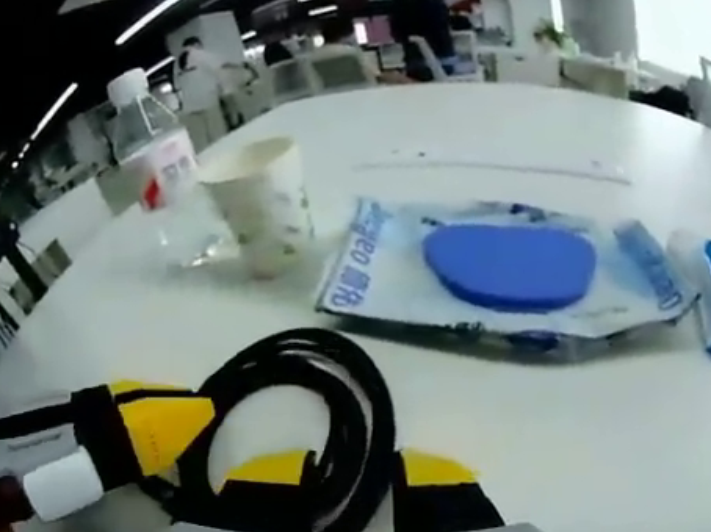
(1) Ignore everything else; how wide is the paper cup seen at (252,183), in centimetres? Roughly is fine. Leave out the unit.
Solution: 5
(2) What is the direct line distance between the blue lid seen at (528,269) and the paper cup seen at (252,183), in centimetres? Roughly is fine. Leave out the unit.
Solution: 16
